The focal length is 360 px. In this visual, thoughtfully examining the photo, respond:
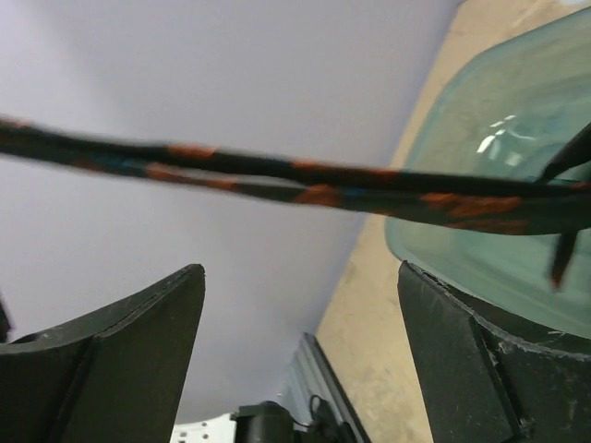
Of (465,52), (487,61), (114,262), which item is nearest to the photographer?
(487,61)

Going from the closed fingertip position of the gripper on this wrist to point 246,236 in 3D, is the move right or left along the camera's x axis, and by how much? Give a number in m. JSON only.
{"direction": "left", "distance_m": 0.109}

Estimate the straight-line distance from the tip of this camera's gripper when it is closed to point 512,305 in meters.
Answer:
0.283

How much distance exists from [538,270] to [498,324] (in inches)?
11.78

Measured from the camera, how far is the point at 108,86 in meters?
0.611

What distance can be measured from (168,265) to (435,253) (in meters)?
0.479

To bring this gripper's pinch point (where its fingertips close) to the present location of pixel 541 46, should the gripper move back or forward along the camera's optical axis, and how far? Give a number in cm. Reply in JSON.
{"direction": "forward", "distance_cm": 18.4}

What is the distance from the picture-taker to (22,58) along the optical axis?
573mm

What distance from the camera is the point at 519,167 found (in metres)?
0.396

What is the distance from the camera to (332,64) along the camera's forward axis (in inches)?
26.93

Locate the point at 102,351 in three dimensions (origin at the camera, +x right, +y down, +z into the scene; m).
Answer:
(-0.042, 0.026, 0.075)

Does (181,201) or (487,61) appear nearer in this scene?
(487,61)

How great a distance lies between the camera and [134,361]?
8.8cm

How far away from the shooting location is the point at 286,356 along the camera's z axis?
773mm

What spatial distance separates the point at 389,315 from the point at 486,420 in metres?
0.461

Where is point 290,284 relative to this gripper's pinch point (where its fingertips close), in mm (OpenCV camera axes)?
(-24, 99, 593)

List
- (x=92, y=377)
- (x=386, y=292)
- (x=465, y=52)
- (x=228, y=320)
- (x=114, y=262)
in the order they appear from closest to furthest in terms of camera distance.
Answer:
(x=92, y=377) → (x=386, y=292) → (x=465, y=52) → (x=114, y=262) → (x=228, y=320)

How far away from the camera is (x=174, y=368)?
0.116 m

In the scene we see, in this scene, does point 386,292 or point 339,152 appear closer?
point 386,292

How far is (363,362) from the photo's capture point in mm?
539

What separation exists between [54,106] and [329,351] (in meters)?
0.629

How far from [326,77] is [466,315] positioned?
2.198 ft

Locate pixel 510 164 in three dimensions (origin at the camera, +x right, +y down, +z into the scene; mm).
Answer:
(236, -71, 409)

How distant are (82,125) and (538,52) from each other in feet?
2.167

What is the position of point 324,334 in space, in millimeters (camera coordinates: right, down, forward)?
(42, 206, 698)

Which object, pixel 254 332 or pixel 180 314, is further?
pixel 254 332

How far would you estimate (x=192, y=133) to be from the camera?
660 millimetres
